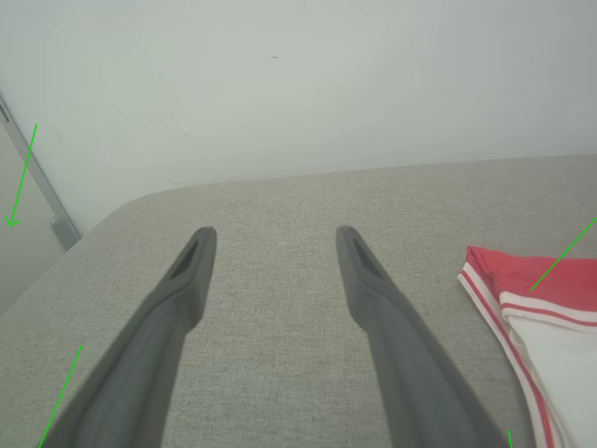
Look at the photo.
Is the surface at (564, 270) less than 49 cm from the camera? Yep.
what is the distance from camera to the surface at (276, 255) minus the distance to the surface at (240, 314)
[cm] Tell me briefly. Roughly 5.8 cm.
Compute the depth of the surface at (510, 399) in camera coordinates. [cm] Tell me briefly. Estimated at 17.8 cm.
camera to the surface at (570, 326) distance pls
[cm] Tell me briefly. 19.8 cm or so.
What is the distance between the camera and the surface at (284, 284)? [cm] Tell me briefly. Looks like 27.1 cm.
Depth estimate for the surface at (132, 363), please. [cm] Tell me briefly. Roughly 6.1 cm from the viewpoint.
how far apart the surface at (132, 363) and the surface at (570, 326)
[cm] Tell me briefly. Somewhere around 25.6 cm.
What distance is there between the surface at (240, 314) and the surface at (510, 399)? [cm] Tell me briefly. I'd say 18.7 cm.
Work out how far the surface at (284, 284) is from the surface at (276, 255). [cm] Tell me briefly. About 4.3 cm apart.
